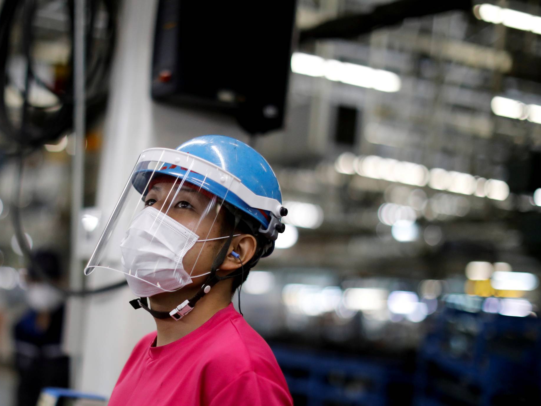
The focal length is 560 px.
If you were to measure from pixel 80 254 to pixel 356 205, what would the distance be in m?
14.3

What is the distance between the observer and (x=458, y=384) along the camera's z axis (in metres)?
6.36

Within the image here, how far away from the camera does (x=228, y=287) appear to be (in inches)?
61.4

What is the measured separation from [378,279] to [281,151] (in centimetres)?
923

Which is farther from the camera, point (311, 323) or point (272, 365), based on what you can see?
point (311, 323)

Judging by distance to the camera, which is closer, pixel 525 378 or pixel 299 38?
pixel 299 38

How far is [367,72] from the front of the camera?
829 centimetres

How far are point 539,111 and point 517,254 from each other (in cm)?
603

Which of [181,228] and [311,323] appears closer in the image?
[181,228]

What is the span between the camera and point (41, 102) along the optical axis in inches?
225

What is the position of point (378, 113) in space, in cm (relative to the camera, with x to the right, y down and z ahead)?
(217, -181, 1128)

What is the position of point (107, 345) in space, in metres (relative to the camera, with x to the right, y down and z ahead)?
(-0.78, 0.68, 2.66)

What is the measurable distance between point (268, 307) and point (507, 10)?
493 inches

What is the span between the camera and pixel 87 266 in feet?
5.32

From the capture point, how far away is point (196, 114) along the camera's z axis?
2845 millimetres

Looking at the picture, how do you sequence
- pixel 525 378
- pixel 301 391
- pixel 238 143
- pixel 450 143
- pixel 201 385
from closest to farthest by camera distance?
pixel 201 385, pixel 238 143, pixel 525 378, pixel 301 391, pixel 450 143

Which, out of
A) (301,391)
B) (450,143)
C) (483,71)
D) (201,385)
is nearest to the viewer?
(201,385)

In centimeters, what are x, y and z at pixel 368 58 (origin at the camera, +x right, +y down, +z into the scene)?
(162, -239, 926)

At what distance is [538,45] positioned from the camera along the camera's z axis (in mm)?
9732

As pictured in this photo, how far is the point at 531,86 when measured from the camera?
10.3m

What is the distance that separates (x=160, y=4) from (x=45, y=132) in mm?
1125

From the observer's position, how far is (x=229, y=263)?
4.92 feet

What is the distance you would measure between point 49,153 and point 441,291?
48.8 ft
